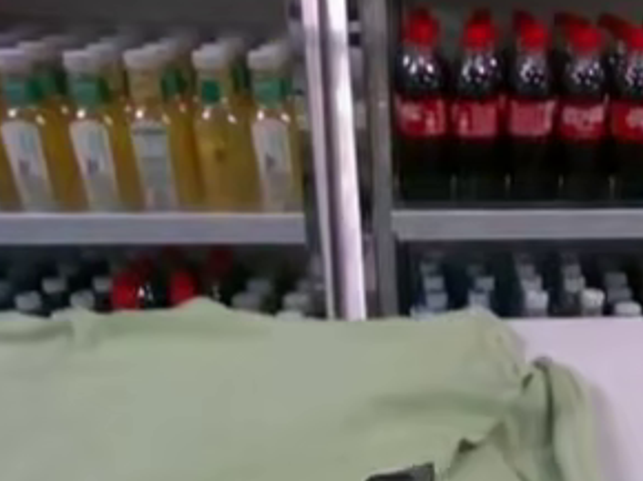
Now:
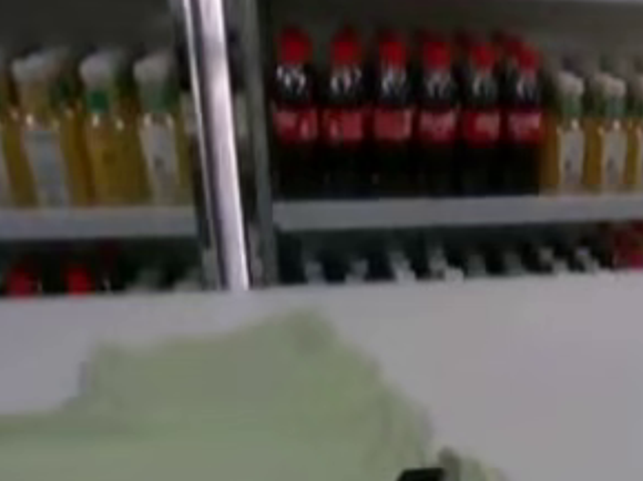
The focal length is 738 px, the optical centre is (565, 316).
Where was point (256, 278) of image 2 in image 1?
[371, 293]
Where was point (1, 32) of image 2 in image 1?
[122, 19]
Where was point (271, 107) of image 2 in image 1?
[395, 99]
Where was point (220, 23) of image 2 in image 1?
[341, 5]
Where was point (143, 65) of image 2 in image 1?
[258, 52]
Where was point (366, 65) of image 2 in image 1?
[502, 51]
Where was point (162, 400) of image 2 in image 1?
out of view
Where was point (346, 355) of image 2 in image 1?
[480, 436]
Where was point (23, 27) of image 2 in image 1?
[148, 20]
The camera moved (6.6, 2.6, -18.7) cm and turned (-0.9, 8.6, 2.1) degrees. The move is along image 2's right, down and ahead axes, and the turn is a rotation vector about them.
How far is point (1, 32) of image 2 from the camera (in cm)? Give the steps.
In image 1: (122, 19)
Lens distortion: too large to triangulate
Depth by eye ≈ 120.8 cm
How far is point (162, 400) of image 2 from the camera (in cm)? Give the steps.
In image 1: out of view, so can't triangulate
Depth by eye ≈ 46.5 cm
